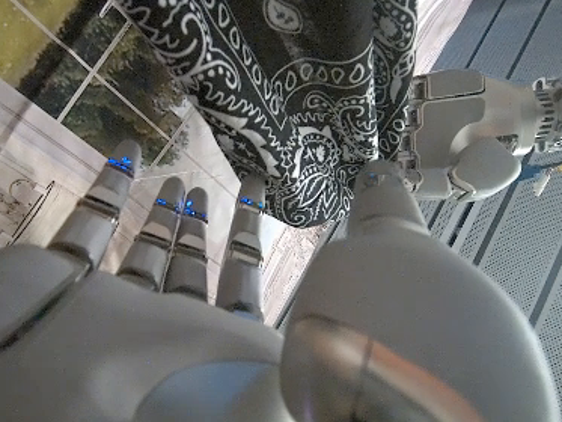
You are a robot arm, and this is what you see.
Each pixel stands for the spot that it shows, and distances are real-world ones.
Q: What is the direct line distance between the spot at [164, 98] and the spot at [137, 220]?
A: 0.171 m
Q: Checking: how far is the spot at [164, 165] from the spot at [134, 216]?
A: 0.085 m
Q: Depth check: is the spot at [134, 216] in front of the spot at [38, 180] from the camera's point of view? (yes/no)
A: no
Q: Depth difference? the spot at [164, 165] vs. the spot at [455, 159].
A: 0.164 m
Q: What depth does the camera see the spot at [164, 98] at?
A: 0.453 m
